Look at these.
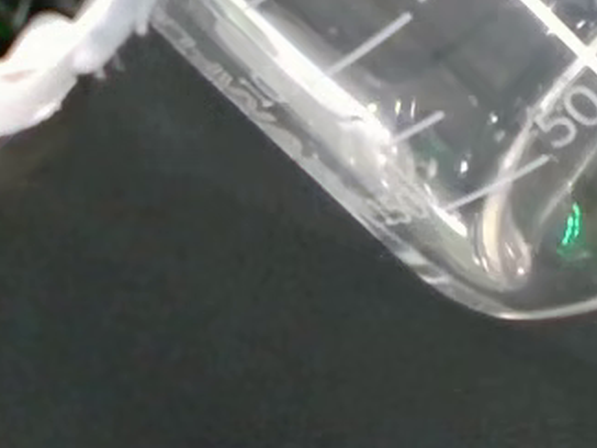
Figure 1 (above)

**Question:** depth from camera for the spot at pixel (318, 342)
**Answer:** 0.247 m

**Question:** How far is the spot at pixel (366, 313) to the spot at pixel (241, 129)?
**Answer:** 0.050 m

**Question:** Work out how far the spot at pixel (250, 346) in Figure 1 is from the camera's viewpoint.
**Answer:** 0.242 m

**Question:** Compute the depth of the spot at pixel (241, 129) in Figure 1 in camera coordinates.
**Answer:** 0.251 m

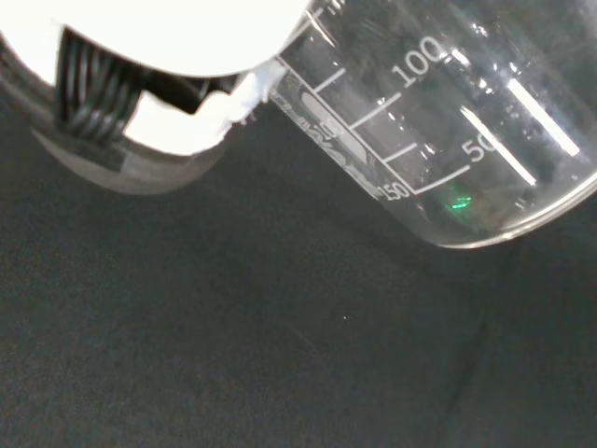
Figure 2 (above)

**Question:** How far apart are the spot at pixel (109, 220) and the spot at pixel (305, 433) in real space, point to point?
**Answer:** 0.134 m

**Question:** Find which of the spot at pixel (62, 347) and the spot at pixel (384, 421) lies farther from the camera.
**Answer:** The spot at pixel (384, 421)

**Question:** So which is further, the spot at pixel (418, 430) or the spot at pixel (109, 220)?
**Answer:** The spot at pixel (418, 430)

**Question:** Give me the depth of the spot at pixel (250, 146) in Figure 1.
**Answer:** 0.251 m

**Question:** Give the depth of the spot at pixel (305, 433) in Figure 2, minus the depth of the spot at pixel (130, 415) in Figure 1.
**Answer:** 0.040 m

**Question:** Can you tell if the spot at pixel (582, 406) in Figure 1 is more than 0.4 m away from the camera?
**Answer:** No

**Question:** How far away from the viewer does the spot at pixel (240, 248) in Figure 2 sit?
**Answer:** 0.258 m

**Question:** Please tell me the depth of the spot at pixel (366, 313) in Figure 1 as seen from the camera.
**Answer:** 0.251 m

